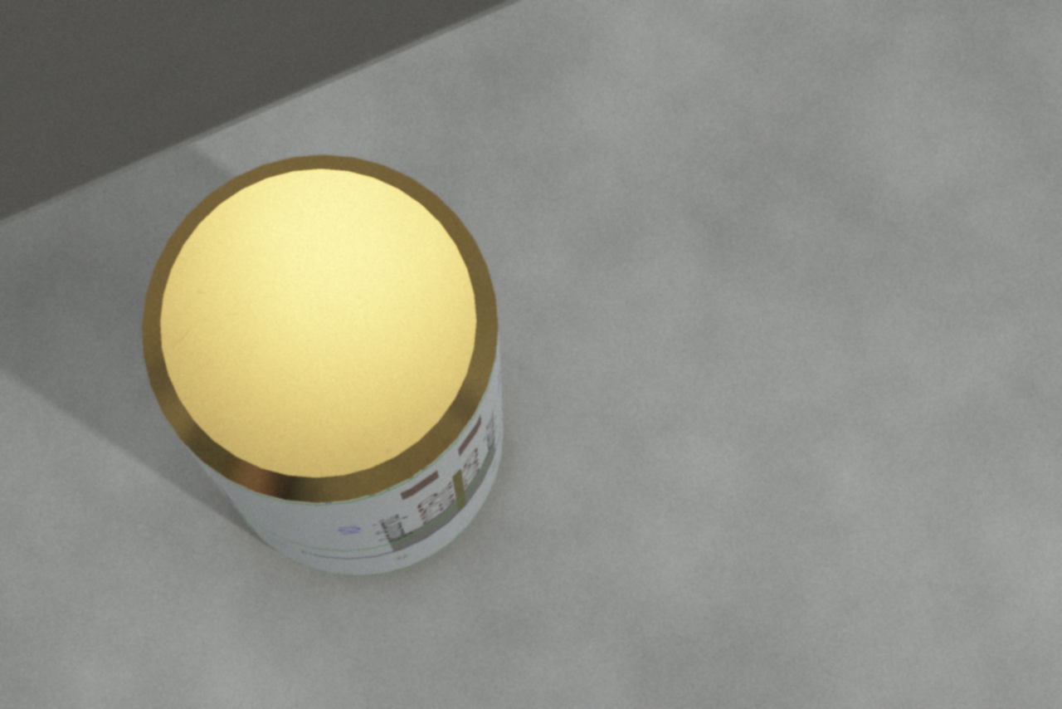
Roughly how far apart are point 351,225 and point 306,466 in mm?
46

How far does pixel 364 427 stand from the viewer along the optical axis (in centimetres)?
44.5

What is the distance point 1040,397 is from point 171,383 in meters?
0.223

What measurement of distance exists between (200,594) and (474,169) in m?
0.119

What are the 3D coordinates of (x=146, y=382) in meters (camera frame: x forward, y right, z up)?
(0.571, -0.090, -0.006)

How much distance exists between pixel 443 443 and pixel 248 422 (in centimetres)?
3.6

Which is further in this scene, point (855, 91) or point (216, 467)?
point (855, 91)

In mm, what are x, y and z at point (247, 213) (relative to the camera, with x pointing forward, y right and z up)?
(453, -52, 26)

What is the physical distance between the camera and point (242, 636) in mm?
559

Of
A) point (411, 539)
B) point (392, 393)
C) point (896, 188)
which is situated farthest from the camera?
point (896, 188)

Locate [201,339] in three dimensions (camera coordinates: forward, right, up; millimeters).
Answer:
(448, -60, 3)

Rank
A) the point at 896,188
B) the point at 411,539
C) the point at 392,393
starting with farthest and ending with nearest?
the point at 896,188 → the point at 411,539 → the point at 392,393

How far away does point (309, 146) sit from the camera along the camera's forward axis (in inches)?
22.95

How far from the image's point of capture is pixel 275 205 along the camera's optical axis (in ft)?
1.488

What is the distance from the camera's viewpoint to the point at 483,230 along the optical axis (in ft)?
1.899

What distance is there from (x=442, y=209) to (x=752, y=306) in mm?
138

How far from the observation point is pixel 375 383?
44.7 cm

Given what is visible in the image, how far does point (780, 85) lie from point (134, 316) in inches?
6.42

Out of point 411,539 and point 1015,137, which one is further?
point 1015,137

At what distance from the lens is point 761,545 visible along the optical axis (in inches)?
22.19

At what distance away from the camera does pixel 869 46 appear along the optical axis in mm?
589

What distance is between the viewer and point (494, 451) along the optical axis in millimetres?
527
